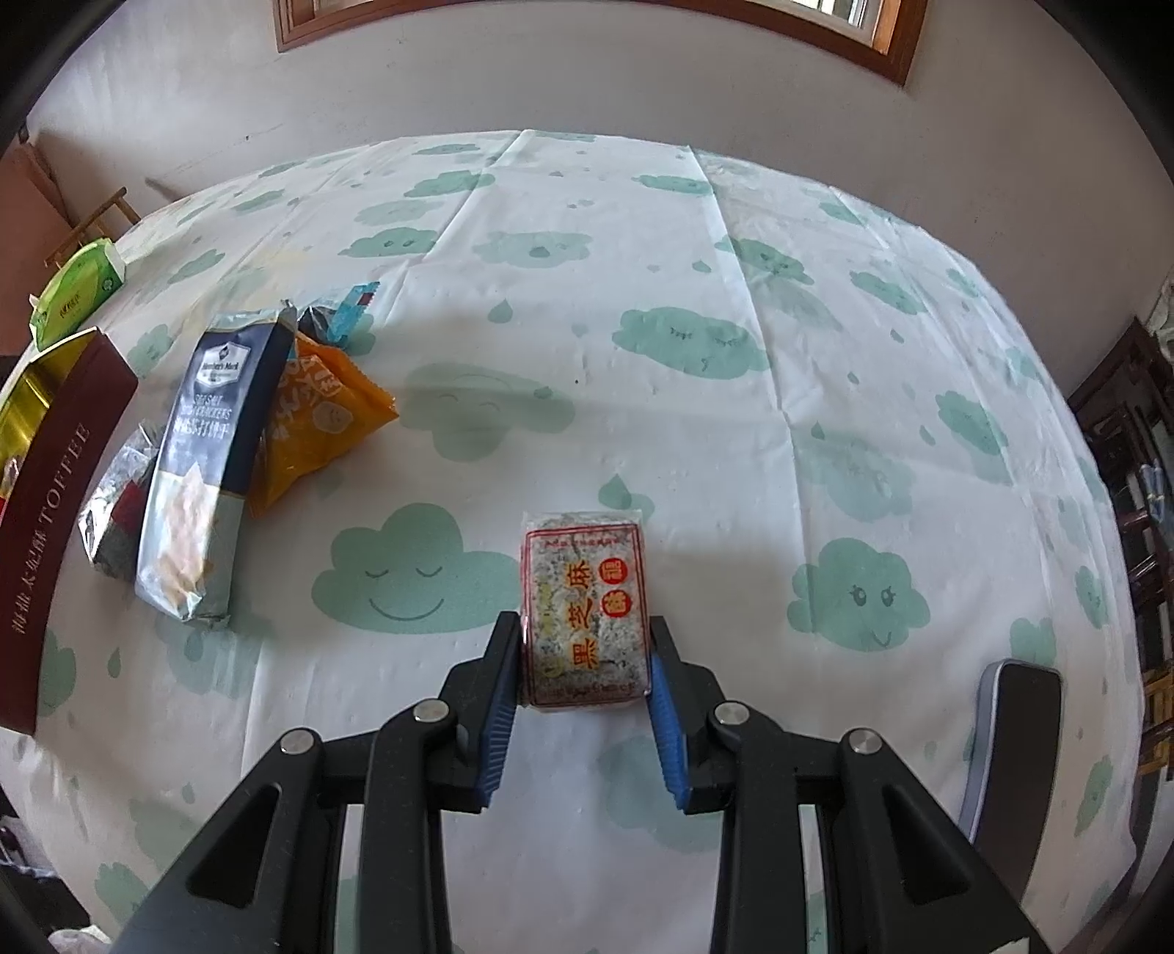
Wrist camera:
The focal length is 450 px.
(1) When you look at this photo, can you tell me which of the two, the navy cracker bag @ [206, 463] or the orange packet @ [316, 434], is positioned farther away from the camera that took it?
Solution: the orange packet
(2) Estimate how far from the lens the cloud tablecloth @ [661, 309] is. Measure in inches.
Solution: 7.9 in
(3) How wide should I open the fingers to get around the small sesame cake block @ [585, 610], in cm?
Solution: 3.0 cm
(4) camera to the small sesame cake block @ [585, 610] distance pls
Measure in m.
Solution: 0.108 m
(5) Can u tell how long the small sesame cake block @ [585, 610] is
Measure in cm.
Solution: 4.9 cm
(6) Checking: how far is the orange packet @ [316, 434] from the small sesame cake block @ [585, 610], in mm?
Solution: 112 mm
